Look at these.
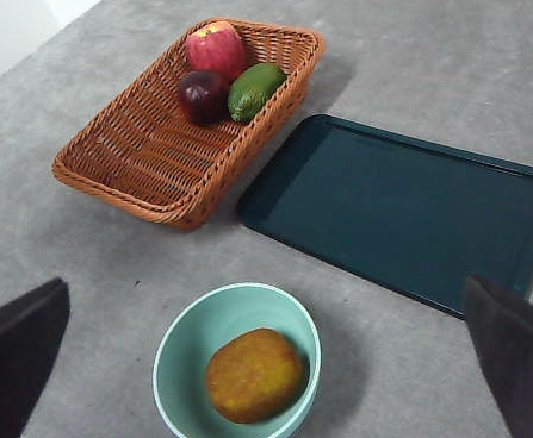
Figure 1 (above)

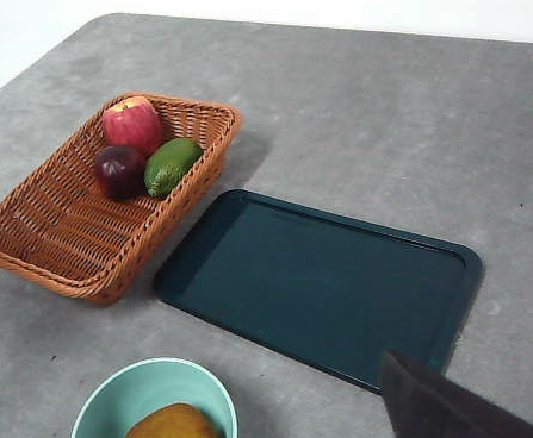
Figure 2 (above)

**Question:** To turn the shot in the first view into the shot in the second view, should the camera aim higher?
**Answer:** yes

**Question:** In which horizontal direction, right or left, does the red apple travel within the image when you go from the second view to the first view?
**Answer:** right

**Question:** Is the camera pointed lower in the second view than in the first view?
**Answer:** no

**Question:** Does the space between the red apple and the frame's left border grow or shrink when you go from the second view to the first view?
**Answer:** grow

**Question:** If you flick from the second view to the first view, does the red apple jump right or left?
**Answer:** right

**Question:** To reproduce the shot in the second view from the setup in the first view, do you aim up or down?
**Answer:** up

